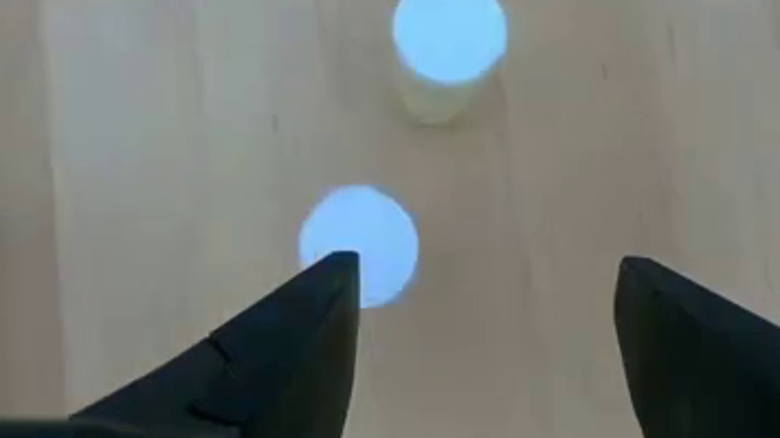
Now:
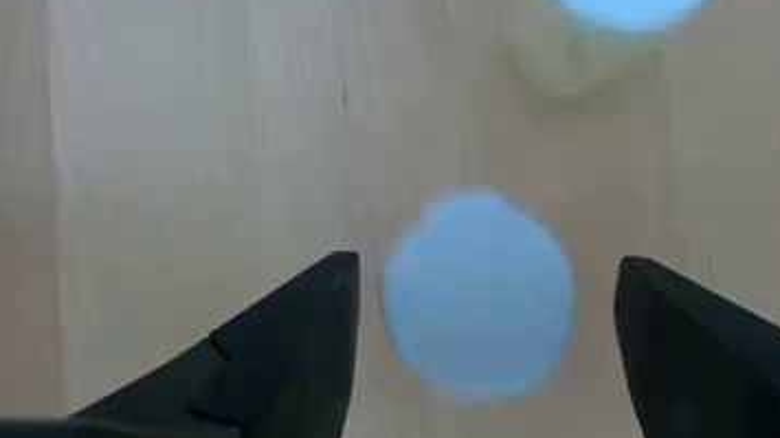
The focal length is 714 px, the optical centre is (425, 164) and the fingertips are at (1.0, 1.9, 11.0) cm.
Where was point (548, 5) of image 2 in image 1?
[401, 66]
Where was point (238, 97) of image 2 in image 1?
[194, 126]
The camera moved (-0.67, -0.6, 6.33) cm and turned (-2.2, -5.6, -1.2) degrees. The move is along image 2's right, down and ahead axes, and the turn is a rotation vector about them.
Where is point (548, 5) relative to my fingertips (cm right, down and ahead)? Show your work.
Match in image 1: (401, 66)
Lens distortion: small
Corrected for the turn = (401, 66) rotated by (2.2, 5.6, 1.2) degrees = (473, 38)
Shift in x = 473 − 548 = -75 px
Pixels from centre = 473 − 425 = 48 px
Depth = (focal length × move right − pixels from centre × move ahead) / shift = (714 × (-0.67) − 48 × 6.33) / (-75) = (-478.38 − 303.84) / (-75) = -782.22 / (-75) = 10.4 cm
Right of the camera = (x − centre x) × depth / focal length = (548 − 425) × 10.4 / 714 = 1.8 cm
Down from the camera = (y − centre y) × depth / focal length = (5 − 164) × 10.4 / 714 = -2.3 cm
From the fingertips = (right, down, depth) − fingertips = (1.8, -2.3, 10.4) − (1.0, 1.9, 11.0) = (0.8, -4.2, -0.6) cm
Between the fingers? no
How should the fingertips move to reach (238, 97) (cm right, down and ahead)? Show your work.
Match in image 1: (194, 126)
Lens distortion: small
Corrected for the turn = (194, 126) rotated by (2.2, 5.6, 1.2) degrees = (270, 96)
Shift in x = 270 − 238 = 32 px
Pixels from centre = 270 − 425 = -155 px
Depth = (focal length × move right − pixels from centre × move ahead) / shift = (714 × (-0.67) − (-155) × 6.33) / 32 = (-478.38 − (-981.15)) / 32 = 502.77 / 32 = 15.7 cm
Right of the camera = (x − centre x) × depth / focal length = (238 − 425) × 15.7 / 714 = -4.1 cm
Down from the camera = (y − centre y) × depth / focal length = (97 − 164) × 15.7 / 714 = -1.5 cm
From the fingertips = (right, down, depth) − fingertips = (-4.1, -1.5, 15.7) − (1.0, 1.9, 11.0) = (-5.1, -3.4, 4.7) cm
Between the fingers? no
